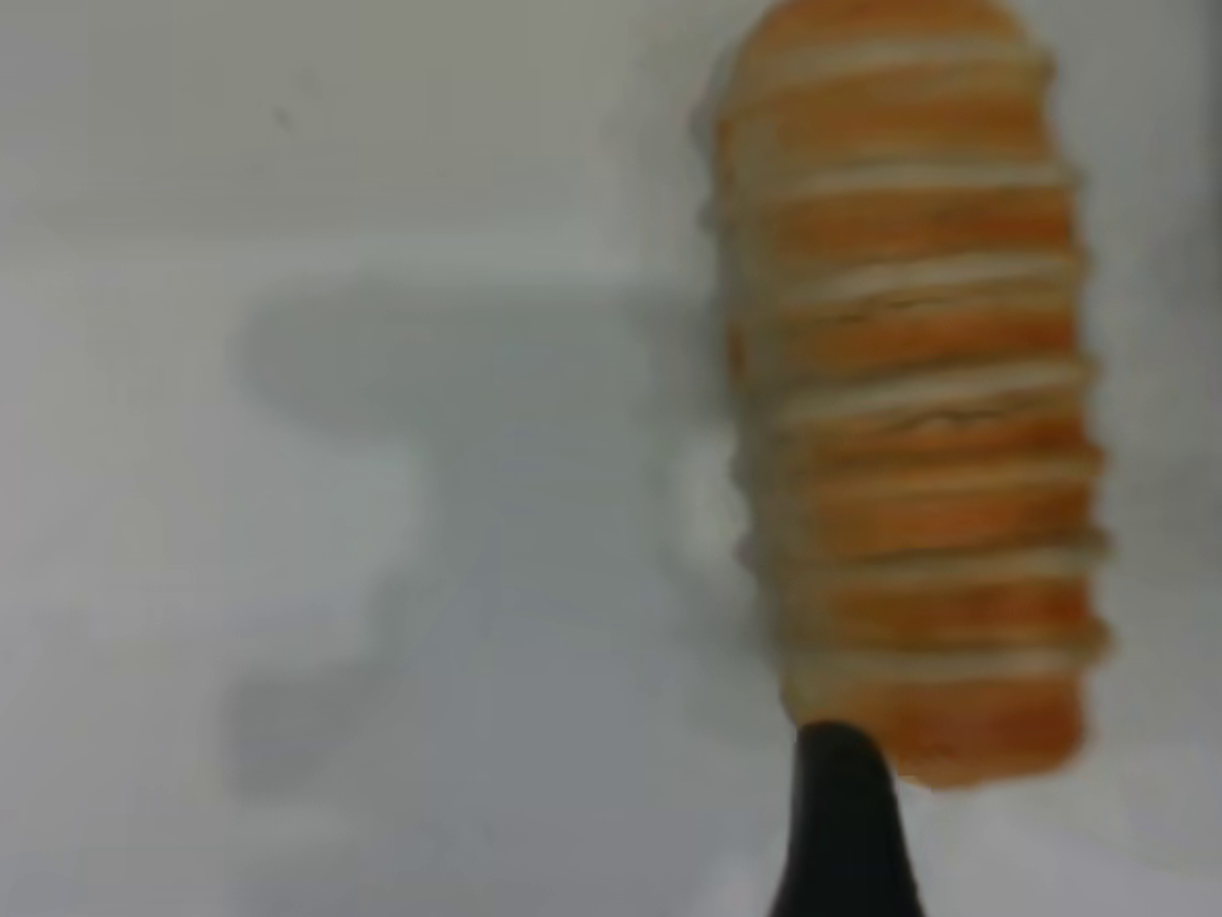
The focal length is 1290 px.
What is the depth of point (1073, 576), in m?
0.223
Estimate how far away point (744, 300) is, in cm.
23.9
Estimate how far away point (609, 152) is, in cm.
25.1
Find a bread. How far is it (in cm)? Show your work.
Pixel: (911, 380)
Edge pixels: (736, 406), (1092, 372)
Size in pixels = √((1092 - 736)² + (406 - 372)²) = 358 px
Real size ≈ 6.4 cm
Depth = focal length · real size / size in pixels = 1290 · 6.4 / 358 = 23.1 cm
